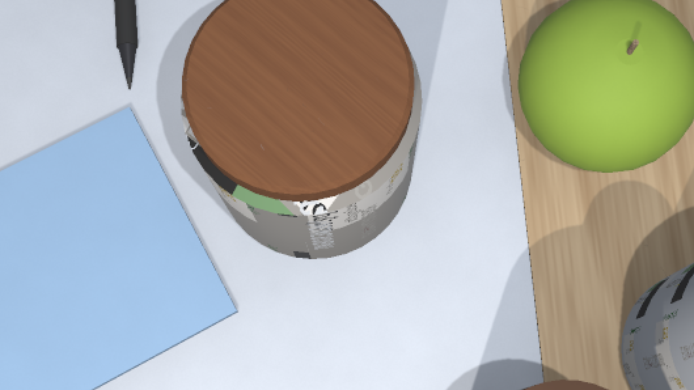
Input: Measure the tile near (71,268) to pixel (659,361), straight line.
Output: 25.5 cm.
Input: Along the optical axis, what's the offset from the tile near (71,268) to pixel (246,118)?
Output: -10.4 cm.
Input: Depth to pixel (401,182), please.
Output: 40.3 cm.
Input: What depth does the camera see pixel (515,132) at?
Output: 47.3 cm.
